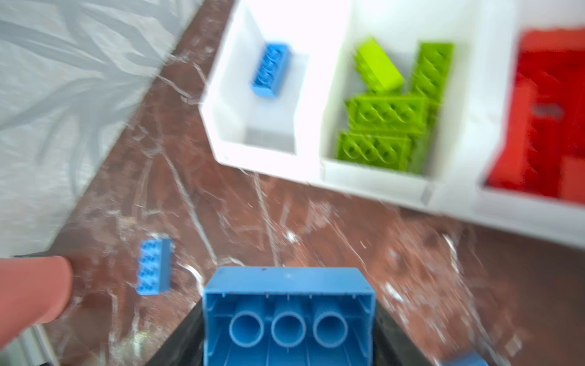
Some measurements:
Straight-line distance, the surface at (x=401, y=208) to the surface at (x=187, y=73)? Give it in inches. Just the number.
15.1

Seen from the camera, which is farther off, the surface at (x=190, y=241) or the surface at (x=49, y=141)?
surface at (x=49, y=141)

Does the surface at (x=187, y=73) appear closer to the camera than the surface at (x=403, y=150) in this picture?
nope

Tell me which of the surface at (x=194, y=184) and the surface at (x=401, y=208) is more distant from the lens.
surface at (x=194, y=184)

Camera-to-surface at (x=493, y=329) range? Give it in inches. Just the number.
7.2

